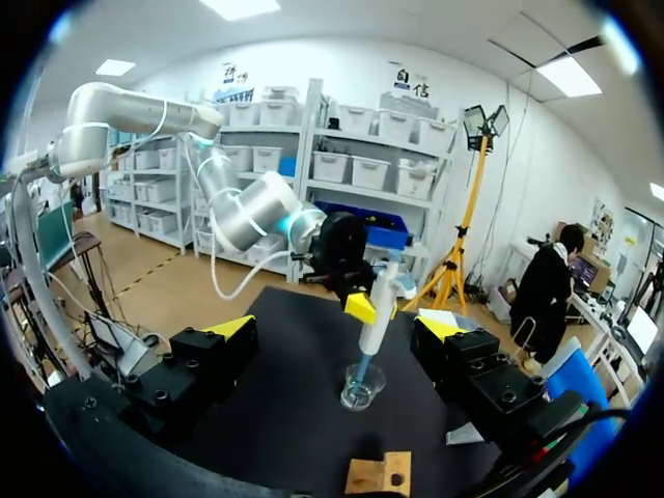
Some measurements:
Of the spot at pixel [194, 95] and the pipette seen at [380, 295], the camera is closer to the pipette seen at [380, 295].
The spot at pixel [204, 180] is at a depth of 41.8 cm.
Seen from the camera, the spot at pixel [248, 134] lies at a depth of 201.8 cm.
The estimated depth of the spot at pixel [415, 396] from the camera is 34.4 cm.
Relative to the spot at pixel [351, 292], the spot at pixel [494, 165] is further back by 153.8 cm.
